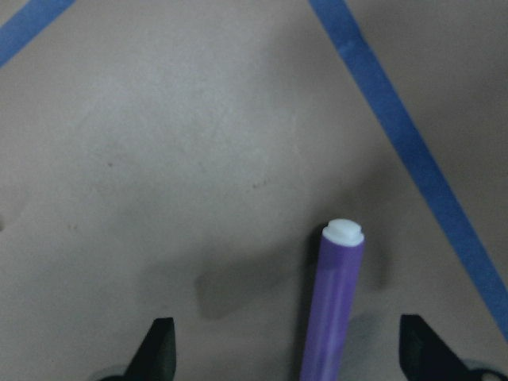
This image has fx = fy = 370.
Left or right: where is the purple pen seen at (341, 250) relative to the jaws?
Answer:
Hmm, right.
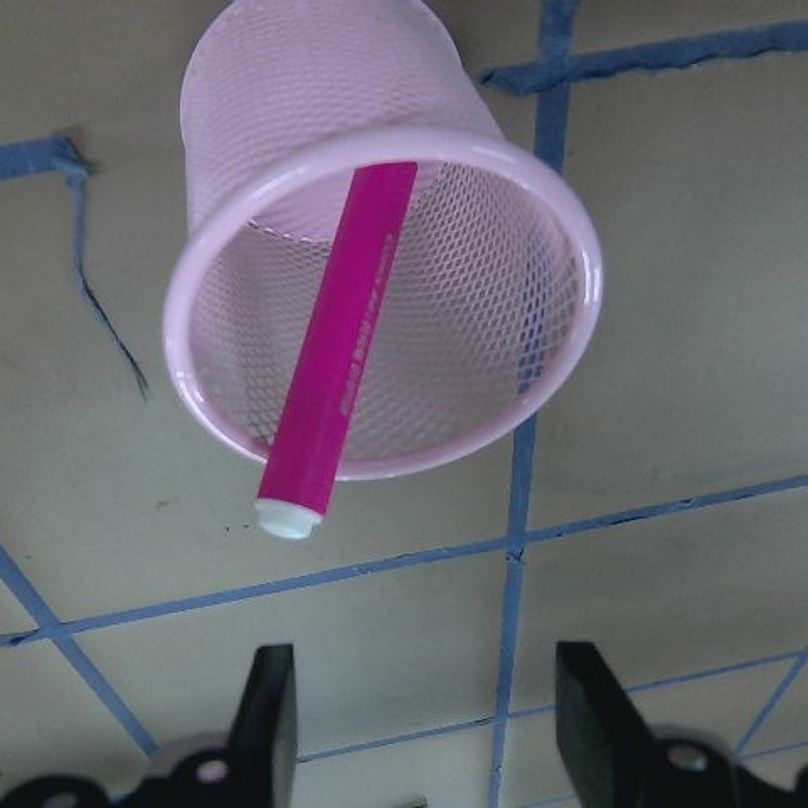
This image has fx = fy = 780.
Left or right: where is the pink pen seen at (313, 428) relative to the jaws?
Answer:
Hmm, left.
